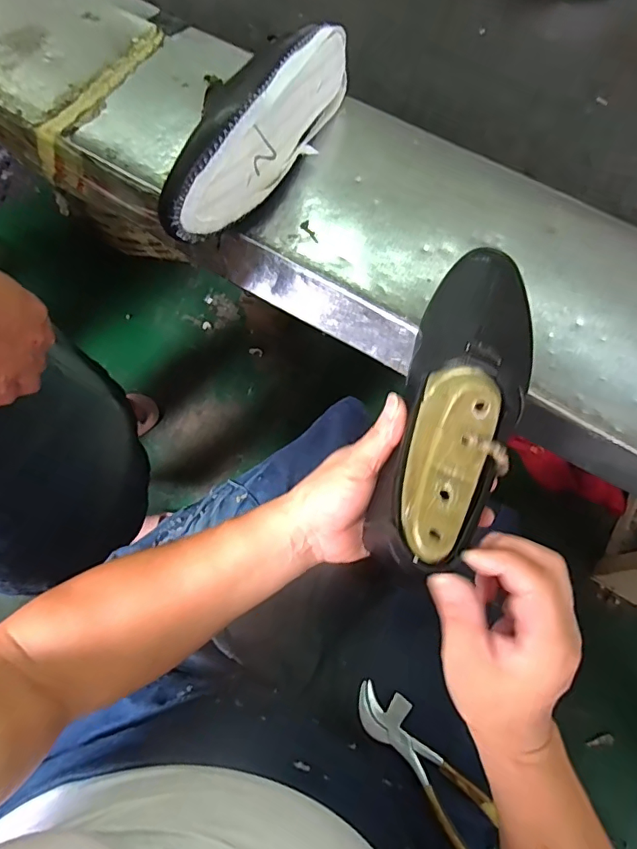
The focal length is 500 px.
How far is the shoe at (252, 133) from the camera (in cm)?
47.8
